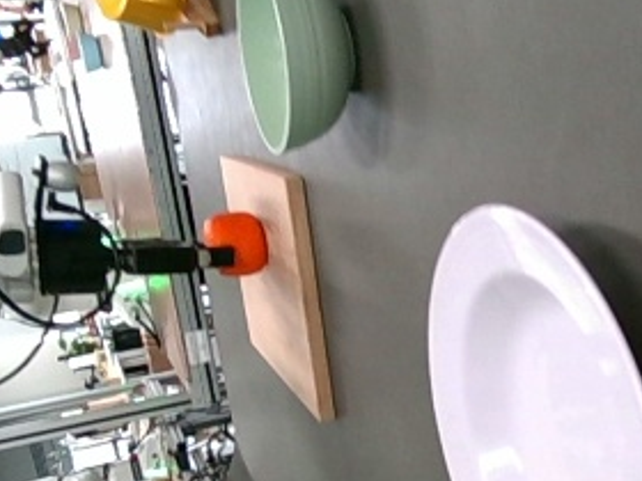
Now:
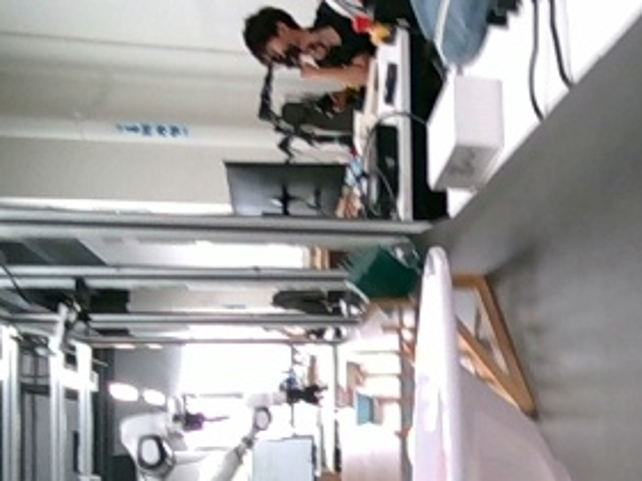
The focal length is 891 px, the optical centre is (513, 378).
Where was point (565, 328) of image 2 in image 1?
out of view
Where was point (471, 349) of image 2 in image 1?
out of view
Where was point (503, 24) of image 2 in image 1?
out of view
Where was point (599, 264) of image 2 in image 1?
out of view
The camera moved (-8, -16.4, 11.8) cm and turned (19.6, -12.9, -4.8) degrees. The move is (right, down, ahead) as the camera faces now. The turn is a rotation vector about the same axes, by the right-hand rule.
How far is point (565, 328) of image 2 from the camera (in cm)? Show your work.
Match in image 1: out of view, so can't triangulate
Depth by eye ≈ 83.1 cm
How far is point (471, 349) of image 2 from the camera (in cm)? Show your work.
Match in image 1: out of view, so can't triangulate
Depth by eye ≈ 104.9 cm
